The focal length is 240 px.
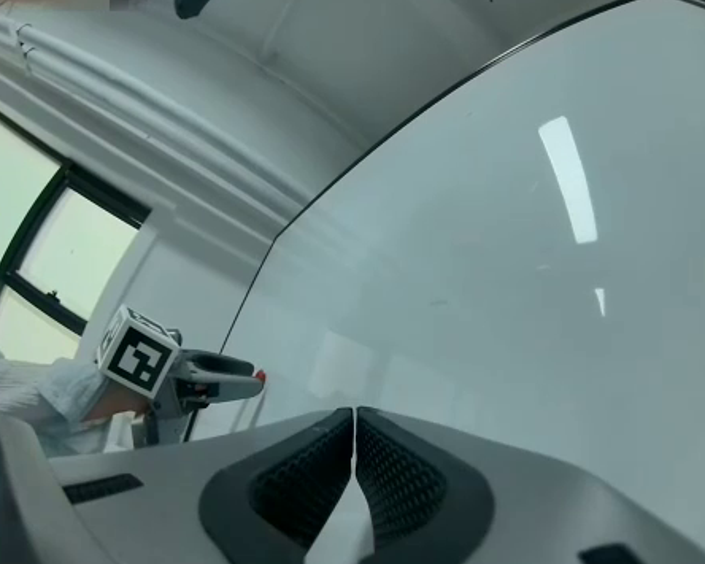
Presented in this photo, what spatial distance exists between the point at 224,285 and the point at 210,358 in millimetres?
1235

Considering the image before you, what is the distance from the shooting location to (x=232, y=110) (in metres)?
1.38

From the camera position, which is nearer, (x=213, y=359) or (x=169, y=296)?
(x=213, y=359)

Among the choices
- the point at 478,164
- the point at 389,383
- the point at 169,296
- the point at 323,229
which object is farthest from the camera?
the point at 169,296

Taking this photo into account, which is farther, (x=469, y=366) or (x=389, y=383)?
(x=389, y=383)

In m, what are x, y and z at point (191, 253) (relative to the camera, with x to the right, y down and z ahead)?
(-0.973, -0.177, 1.300)

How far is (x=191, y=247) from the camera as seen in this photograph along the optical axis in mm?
1305

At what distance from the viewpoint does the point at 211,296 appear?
134.0 cm

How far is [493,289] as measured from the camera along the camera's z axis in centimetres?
11.7

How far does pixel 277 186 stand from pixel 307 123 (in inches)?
38.03

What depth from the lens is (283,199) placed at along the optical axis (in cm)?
122.7

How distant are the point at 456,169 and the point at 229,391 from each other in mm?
344

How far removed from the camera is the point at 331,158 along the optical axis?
179.5 centimetres

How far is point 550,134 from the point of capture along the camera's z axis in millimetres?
126

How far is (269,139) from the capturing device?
4.981ft

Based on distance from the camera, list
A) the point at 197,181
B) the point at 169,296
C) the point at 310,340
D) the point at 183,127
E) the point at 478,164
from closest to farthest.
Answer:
the point at 478,164 < the point at 310,340 < the point at 183,127 < the point at 169,296 < the point at 197,181

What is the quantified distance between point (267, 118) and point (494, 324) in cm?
199.8

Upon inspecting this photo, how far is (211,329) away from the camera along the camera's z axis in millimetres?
1315

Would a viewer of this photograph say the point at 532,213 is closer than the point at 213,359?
Yes

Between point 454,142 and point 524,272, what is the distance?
0.614 ft

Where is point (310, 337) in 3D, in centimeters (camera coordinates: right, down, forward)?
(-4.6, 6.0, 25.5)

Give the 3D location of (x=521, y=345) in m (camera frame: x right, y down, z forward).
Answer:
(0.075, 0.028, 0.091)

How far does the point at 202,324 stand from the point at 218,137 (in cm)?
102.2
